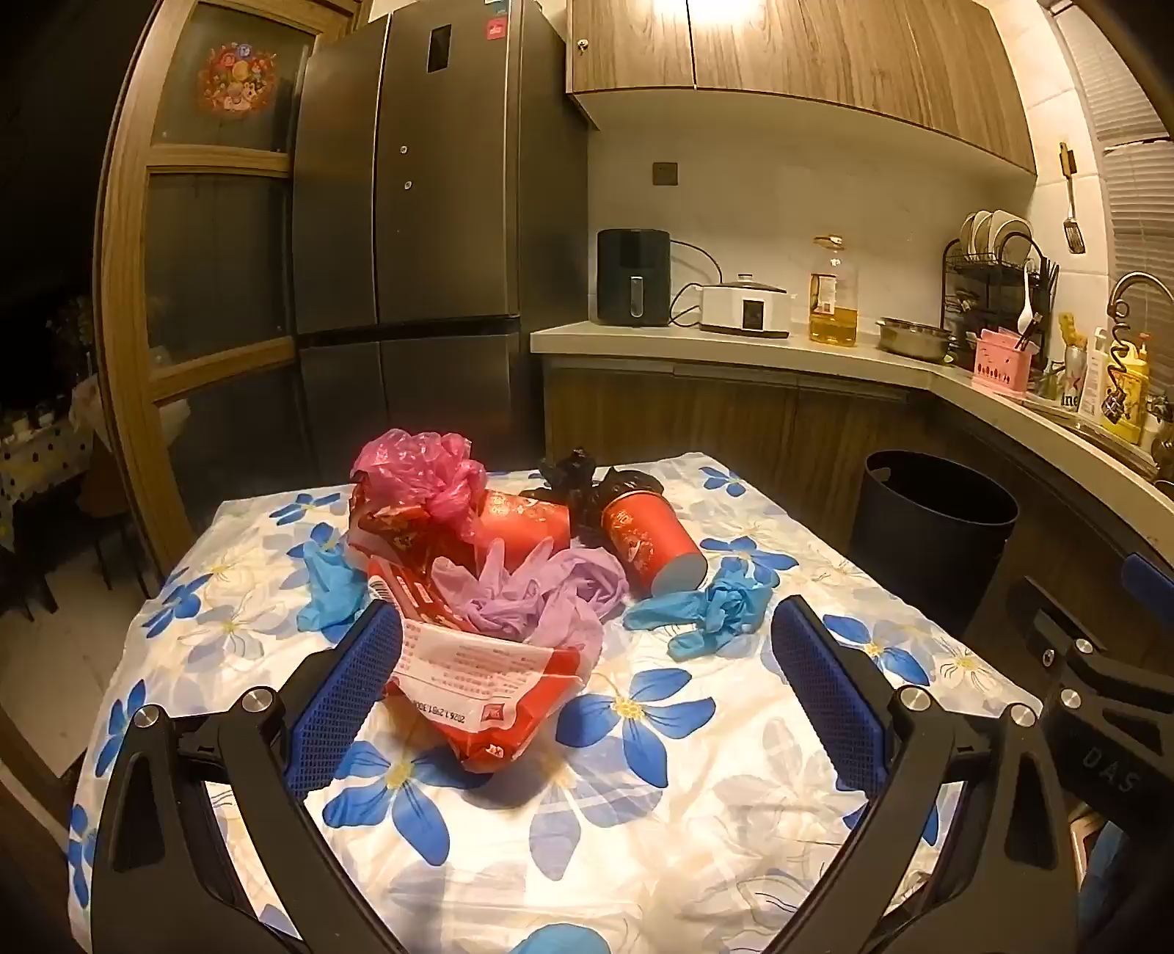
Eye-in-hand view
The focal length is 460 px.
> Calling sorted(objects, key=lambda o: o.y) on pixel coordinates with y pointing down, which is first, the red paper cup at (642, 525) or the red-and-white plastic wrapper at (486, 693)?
the red paper cup
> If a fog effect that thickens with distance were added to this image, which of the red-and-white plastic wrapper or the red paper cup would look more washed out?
the red paper cup
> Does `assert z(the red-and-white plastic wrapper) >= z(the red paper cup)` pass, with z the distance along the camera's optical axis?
no
